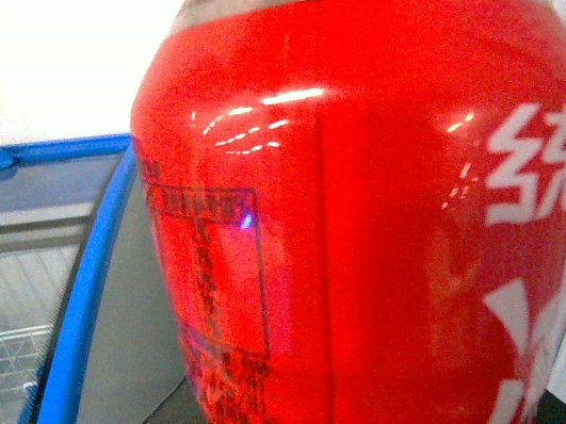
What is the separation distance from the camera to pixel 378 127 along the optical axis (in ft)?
0.23

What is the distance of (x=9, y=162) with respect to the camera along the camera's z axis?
0.79 m

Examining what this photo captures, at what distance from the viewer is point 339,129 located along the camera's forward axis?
0.07 meters

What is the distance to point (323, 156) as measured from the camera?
2.85 inches

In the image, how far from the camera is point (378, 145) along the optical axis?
72mm

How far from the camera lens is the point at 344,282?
0.07 meters

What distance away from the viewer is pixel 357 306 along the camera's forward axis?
71 mm

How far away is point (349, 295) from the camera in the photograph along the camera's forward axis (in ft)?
0.23

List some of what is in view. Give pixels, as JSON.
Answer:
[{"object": "drink", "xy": [369, 230]}]
